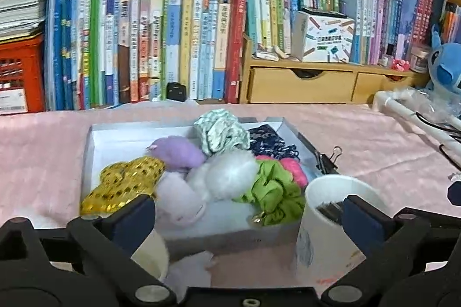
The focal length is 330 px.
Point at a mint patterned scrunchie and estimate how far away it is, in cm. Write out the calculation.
Pixel: (220, 130)
Edge pixels: (196, 135), (244, 127)
Apparent size = √((244 − 196)² + (135 − 127)²) = 49 px
True size ≈ 5.7 cm
Depth = focal length × true size / apparent size = 330 × 5.7 / 49 = 38.4 cm
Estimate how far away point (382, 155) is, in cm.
50.6
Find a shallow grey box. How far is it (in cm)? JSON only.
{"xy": [130, 139], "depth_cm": 44.0}
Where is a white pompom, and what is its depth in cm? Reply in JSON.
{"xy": [224, 172], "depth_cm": 32.2}
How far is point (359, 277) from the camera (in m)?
0.064
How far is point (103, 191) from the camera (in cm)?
28.0
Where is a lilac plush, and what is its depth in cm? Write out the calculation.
Pixel: (178, 150)
Edge pixels: (166, 167), (189, 140)
Apparent size = √((189 − 166)² + (167 − 140)²) = 35 px
True size ≈ 3.9 cm
Depth = focal length × true size / apparent size = 330 × 3.9 / 35 = 36.8 cm
